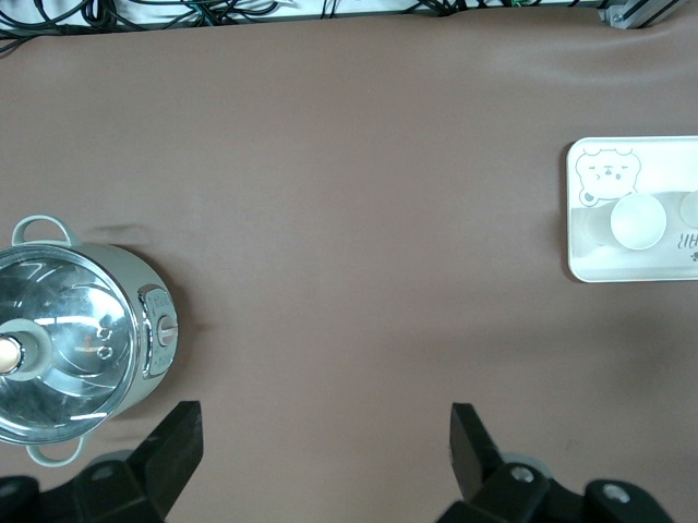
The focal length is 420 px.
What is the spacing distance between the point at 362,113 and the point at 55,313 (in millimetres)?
506

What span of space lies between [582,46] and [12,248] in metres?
0.840

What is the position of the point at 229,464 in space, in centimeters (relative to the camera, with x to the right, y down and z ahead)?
(-18.8, 30.3, 64.2)

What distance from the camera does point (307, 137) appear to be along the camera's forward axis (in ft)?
2.098

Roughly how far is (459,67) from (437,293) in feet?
1.146

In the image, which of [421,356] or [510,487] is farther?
[421,356]

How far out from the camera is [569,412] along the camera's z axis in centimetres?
65.3

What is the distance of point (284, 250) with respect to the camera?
641 mm

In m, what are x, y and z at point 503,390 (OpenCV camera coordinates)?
(0.233, 0.192, 0.650)

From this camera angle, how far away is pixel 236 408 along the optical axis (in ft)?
2.103

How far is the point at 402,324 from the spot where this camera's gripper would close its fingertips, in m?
0.490

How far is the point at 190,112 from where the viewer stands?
25.00 inches

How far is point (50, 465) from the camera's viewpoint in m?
0.528

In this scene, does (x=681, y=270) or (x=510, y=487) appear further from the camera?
(x=681, y=270)

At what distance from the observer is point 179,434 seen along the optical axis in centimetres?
13.1

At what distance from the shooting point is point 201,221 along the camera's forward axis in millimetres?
637

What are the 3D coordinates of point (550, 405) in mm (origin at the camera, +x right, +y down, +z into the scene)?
(307, 217, 652)

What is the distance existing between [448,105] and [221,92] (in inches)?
13.59

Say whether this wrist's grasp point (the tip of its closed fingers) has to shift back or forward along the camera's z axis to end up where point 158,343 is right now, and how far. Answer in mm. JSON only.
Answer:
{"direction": "forward", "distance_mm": 375}

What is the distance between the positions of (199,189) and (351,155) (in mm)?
236

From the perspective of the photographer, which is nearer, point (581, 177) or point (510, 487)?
point (510, 487)

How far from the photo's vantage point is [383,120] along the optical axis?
2.107 ft

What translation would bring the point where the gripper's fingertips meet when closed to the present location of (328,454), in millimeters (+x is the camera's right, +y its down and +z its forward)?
(-26, 227, 481)

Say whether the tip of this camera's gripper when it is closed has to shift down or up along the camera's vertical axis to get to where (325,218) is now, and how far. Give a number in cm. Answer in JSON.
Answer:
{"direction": "up", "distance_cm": 13.5}

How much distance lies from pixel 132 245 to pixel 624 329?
768mm
